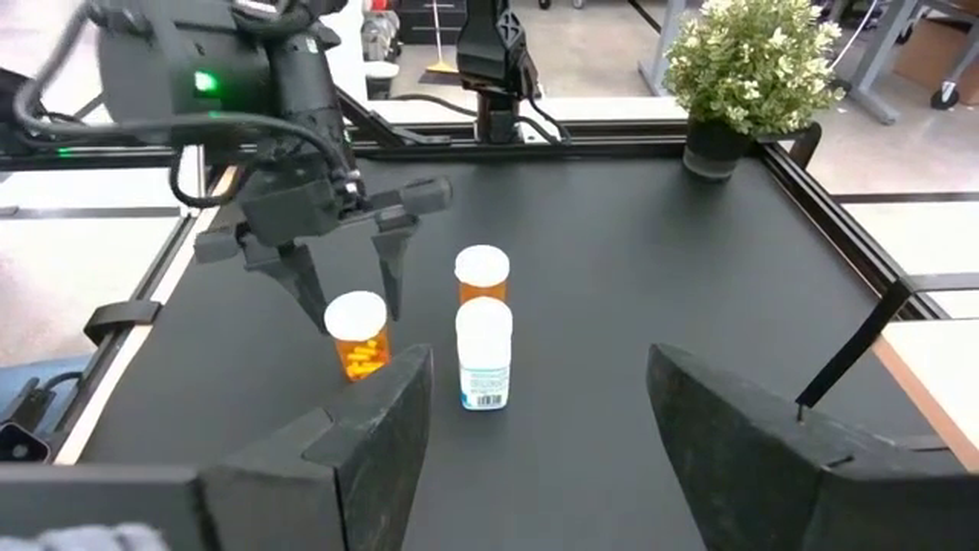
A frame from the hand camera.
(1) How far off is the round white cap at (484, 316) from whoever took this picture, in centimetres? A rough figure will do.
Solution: 35
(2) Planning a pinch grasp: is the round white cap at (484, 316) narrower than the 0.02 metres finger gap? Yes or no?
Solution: No.
